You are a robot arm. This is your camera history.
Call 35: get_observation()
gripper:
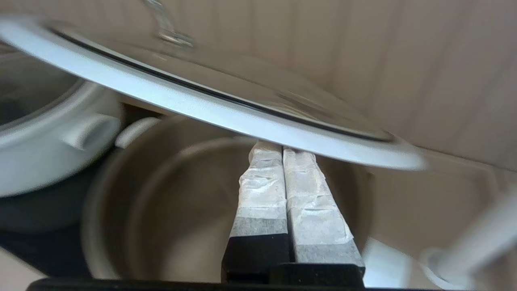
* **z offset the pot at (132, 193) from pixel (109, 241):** 8 centimetres.
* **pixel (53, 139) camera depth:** 40 centimetres.
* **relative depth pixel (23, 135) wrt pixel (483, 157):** -6 centimetres.
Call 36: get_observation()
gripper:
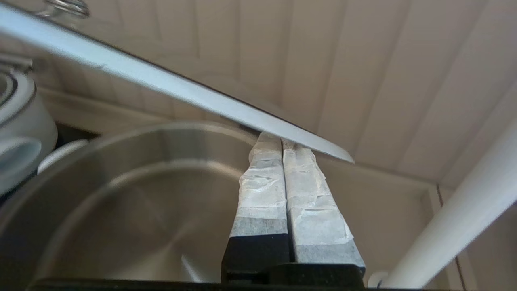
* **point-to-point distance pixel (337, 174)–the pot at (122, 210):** 36 centimetres.
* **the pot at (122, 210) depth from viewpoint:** 37 centimetres.
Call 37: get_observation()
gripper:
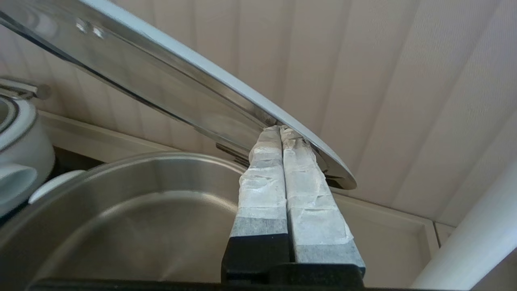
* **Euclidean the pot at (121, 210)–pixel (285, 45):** 34 centimetres.
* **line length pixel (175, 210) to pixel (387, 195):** 36 centimetres.
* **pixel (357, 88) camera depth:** 37 centimetres.
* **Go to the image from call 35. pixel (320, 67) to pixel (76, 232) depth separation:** 8 centimetres.
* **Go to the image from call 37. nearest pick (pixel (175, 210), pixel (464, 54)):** Pixel (464, 54).
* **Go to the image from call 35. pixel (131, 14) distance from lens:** 56 centimetres.
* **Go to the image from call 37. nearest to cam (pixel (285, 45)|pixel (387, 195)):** Pixel (285, 45).
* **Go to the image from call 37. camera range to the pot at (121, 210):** 39 centimetres.
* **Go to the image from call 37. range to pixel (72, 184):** 34 centimetres.
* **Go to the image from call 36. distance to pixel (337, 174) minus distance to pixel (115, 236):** 13 centimetres.
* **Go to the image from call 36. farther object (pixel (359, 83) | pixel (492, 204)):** Pixel (359, 83).
